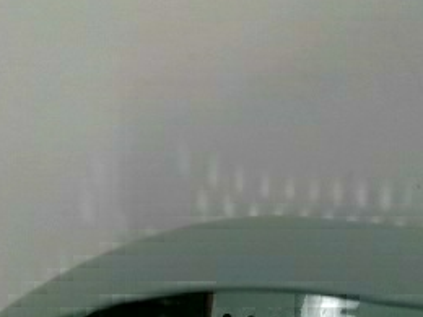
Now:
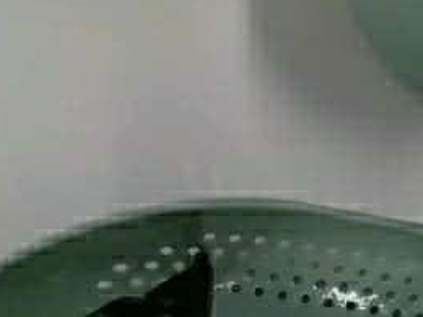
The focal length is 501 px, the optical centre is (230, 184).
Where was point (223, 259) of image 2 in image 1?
out of view
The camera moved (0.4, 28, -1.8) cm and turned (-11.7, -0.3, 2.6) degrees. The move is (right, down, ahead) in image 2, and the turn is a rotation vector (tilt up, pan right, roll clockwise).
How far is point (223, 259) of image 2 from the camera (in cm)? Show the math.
Match in image 1: out of view, so can't triangulate
Estimated depth ≈ 19.1 cm
